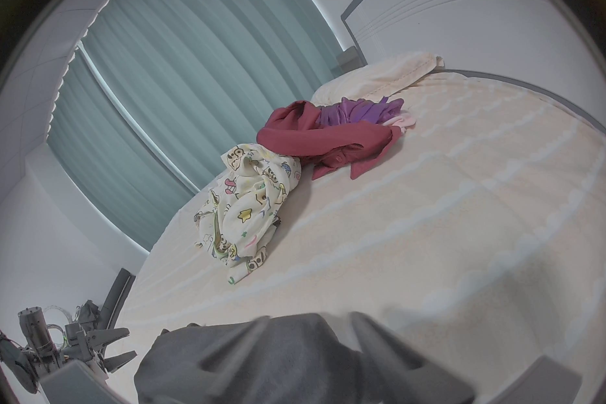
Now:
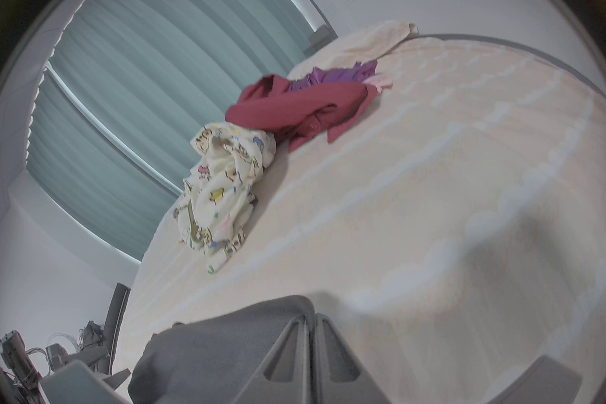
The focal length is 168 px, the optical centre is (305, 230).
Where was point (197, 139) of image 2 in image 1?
[229, 156]
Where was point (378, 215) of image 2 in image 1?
[388, 259]
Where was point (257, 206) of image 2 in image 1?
[280, 228]
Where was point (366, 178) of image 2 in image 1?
[382, 223]
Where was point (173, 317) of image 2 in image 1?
[185, 316]
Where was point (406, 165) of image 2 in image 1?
[418, 217]
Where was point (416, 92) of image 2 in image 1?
[437, 138]
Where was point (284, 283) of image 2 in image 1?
[303, 305]
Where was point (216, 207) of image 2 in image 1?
[244, 226]
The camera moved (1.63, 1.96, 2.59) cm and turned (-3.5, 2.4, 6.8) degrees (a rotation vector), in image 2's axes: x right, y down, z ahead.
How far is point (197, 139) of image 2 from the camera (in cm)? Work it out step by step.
In image 1: (229, 156)
Lens distortion: too large to triangulate
Depth ≈ 22.9 cm
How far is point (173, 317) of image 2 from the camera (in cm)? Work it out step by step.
In image 1: (185, 316)
Lens distortion: too large to triangulate
Depth ≈ 22.0 cm
